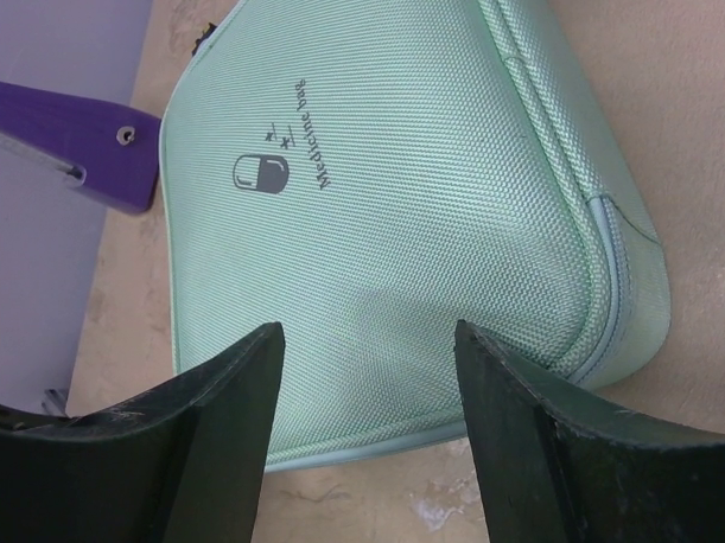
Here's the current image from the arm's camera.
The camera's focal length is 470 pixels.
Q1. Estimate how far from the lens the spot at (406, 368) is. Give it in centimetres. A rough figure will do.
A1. approx. 16 centimetres

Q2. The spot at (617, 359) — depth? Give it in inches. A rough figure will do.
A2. approx. 6 inches

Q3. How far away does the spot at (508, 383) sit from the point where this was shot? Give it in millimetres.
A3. approx. 92 millimetres

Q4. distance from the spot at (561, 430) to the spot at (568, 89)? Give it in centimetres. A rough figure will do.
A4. approx. 11 centimetres

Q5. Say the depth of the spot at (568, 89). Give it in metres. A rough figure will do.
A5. approx. 0.14 metres

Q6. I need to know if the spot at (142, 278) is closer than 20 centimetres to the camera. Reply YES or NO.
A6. NO

